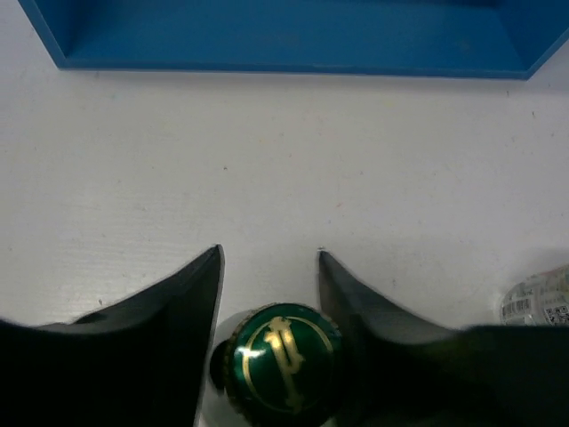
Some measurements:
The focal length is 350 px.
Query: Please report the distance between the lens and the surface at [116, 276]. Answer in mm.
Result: 254 mm.
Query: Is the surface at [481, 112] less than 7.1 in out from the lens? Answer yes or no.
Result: No.
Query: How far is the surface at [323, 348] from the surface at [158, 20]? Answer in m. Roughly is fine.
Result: 0.38 m.
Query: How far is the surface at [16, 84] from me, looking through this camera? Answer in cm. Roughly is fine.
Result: 31 cm.
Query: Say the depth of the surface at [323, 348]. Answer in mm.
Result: 76 mm.
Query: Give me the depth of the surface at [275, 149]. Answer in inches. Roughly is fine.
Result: 13 in.
